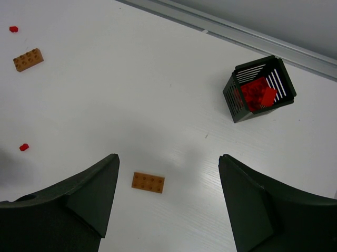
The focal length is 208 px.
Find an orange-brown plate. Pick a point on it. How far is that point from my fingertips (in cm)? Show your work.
Where the fingertips would meet: at (168, 158), depth ~ 14.9 cm
Orange-brown plate: at (147, 182), depth ~ 42.1 cm
Ahead = object depth - fingertip depth = 42.1 - 14.9 = 27.2 cm
Right of the fingertips ~ -4.7 cm
Down from the fingertips ~ 8.7 cm
Total distance = sqrt(ahead**2 + right**2 + down**2) = sqrt(27.2**2 + (-4.7)**2 + 8.7**2) = 28.9 cm
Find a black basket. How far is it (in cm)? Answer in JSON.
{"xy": [258, 88], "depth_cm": 38.5}
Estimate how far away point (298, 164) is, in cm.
41.0
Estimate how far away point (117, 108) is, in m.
0.453
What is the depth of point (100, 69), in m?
0.469
